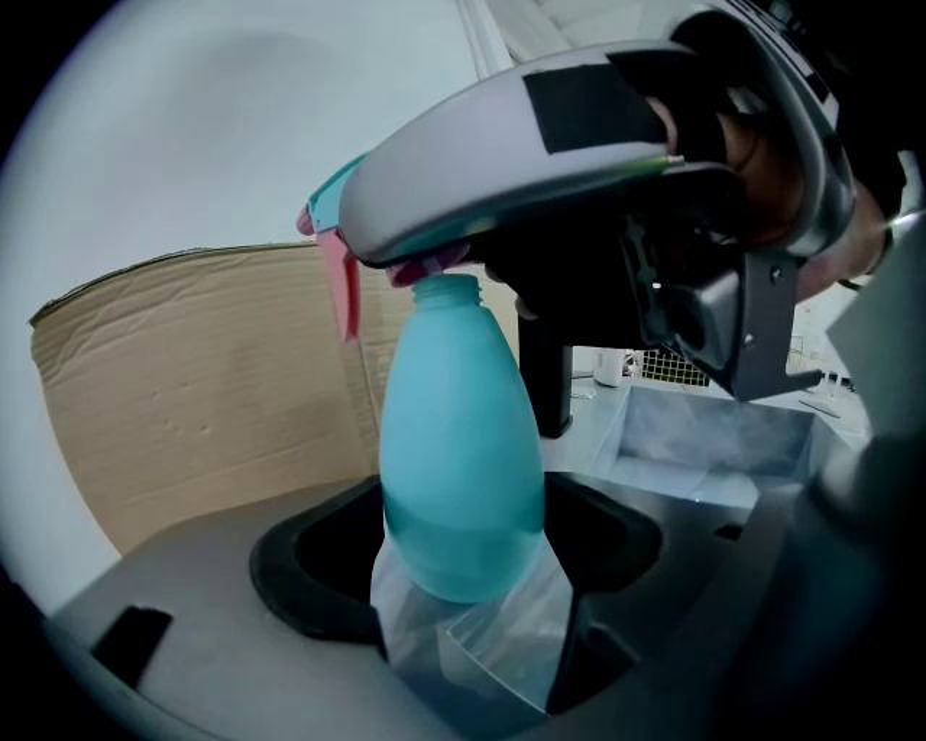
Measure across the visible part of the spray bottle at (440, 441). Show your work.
Real size: about 5.4 cm
Edges: (380, 448), (538, 430)
Size in the image = sqrt((538 - 380)^2 + (448 - 430)^2) = 159 px
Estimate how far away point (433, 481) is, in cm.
6.0
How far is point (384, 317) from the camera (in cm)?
19.1
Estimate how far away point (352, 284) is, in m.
0.09
